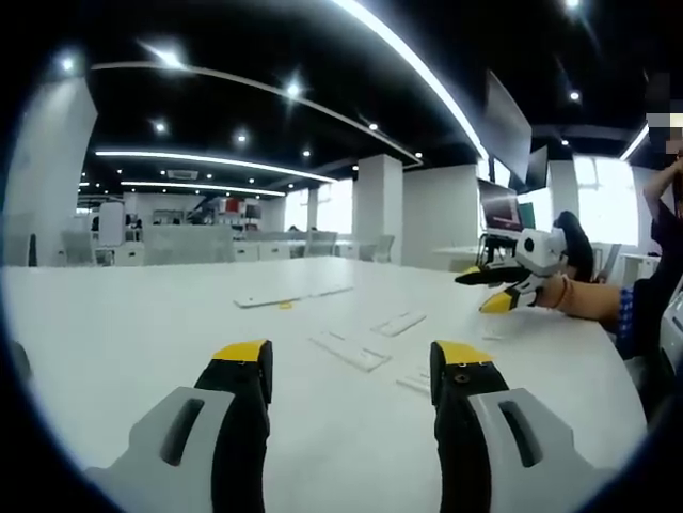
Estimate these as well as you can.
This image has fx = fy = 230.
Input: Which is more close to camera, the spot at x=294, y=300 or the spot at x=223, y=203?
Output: spot at x=294, y=300
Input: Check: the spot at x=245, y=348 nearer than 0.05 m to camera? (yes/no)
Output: No
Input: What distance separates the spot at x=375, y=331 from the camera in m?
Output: 0.35
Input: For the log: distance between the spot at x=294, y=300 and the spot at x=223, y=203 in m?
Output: 5.80
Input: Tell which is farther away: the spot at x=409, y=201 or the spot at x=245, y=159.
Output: spot at x=409, y=201
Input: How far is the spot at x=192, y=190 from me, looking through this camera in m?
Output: 4.93
